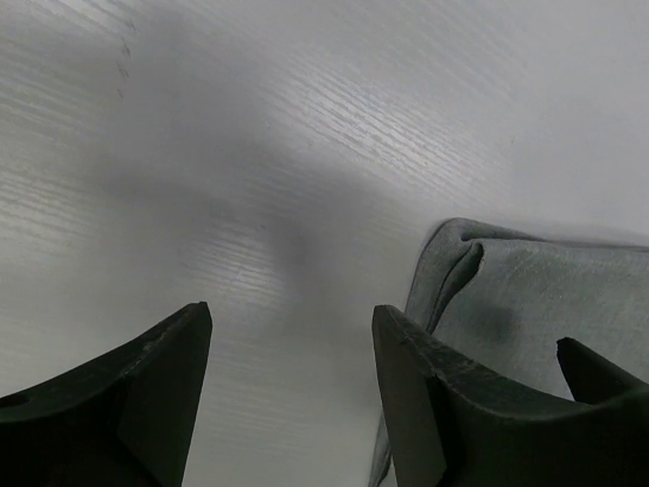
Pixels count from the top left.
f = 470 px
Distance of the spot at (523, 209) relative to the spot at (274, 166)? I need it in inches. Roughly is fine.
About 6 inches

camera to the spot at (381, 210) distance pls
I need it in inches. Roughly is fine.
About 9 inches

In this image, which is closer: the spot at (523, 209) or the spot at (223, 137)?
The spot at (223, 137)

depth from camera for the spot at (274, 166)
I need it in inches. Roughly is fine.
About 8 inches

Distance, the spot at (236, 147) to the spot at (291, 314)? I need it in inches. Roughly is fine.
About 3 inches

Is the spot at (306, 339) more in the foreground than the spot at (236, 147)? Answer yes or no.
No

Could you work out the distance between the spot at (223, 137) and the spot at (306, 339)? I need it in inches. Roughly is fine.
About 4 inches

